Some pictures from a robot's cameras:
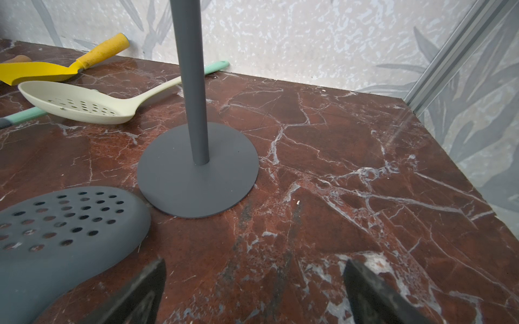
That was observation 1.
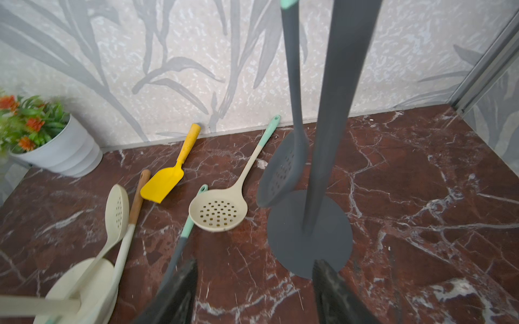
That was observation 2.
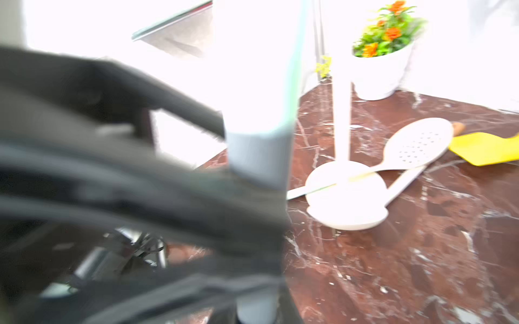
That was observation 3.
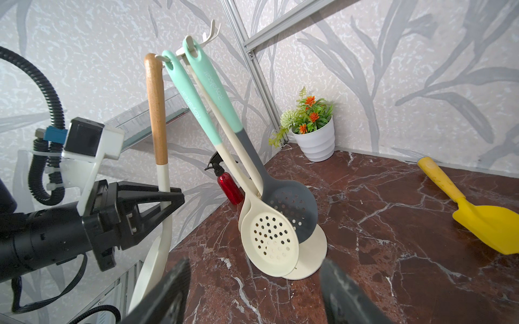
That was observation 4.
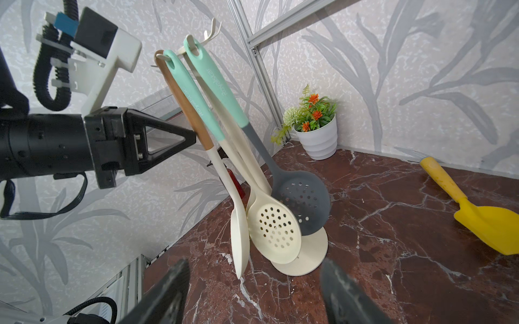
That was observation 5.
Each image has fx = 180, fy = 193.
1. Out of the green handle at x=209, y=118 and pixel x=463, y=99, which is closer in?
green handle at x=209, y=118
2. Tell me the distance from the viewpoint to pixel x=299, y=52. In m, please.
0.563
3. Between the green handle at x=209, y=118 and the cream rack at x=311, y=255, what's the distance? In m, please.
0.326
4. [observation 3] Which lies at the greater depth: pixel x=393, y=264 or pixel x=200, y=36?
pixel x=200, y=36
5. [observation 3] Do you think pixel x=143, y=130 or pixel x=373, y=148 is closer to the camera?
pixel x=143, y=130
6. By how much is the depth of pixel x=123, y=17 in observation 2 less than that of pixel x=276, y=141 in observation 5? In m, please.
0.320
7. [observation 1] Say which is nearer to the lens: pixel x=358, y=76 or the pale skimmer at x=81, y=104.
pale skimmer at x=81, y=104
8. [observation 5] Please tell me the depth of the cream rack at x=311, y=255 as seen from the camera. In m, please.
0.377
